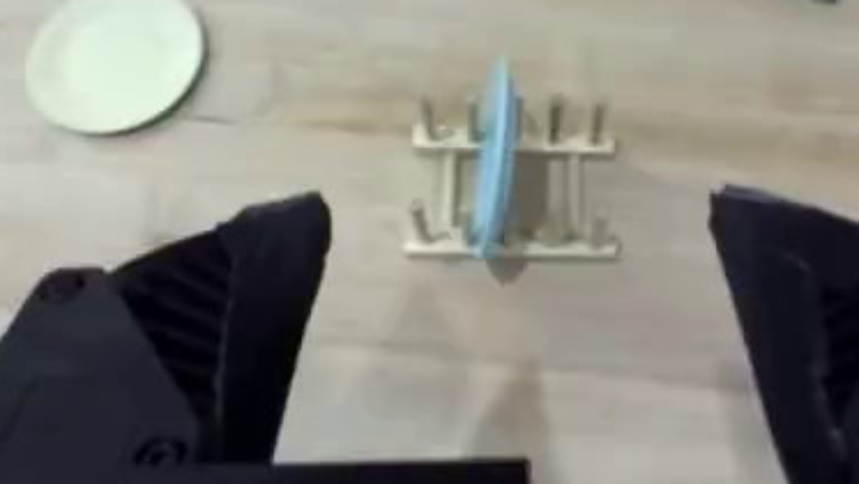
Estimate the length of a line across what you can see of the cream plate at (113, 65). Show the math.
Real span ≈ 11.8 cm
Edges: (28, 58), (201, 58)
Apparent span = 201 − 28 = 173 px
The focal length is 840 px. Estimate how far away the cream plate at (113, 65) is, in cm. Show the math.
Depth = focal length × real span ÷ apparent span = 840 × 11.8 ÷ 173 = 57.3 cm
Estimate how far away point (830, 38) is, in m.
0.575
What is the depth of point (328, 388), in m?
0.483
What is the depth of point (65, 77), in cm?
56.4
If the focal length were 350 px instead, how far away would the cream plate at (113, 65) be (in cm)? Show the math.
Depth = focal length × real span ÷ apparent span = 350 × 11.8 ÷ 173 = 23.9 cm
